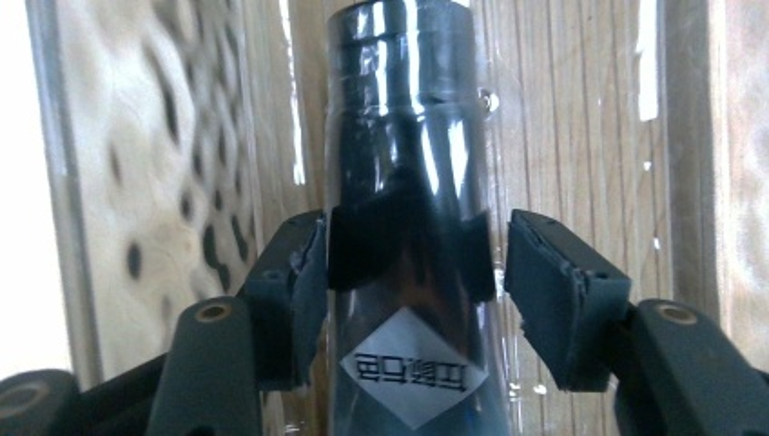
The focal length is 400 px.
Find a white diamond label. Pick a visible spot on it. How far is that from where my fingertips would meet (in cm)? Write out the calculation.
Where the fingertips would meet: pixel (415, 240), depth ≈ 11.2 cm
White diamond label: pixel (405, 366), depth ≈ 8.2 cm
Forward = object depth - fingertip depth = 8.2 - 11.2 = -3.0 cm
Right of the fingertips ≈ -0.4 cm
Down from the fingertips ≈ 2.4 cm
Straight-line distance = √(forward² + right² + down²) = √((-3.0)² + (-0.4)² + 2.4²) = 3.9 cm
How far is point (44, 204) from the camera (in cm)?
12.9
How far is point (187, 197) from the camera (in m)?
0.128
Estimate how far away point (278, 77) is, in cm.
12.5
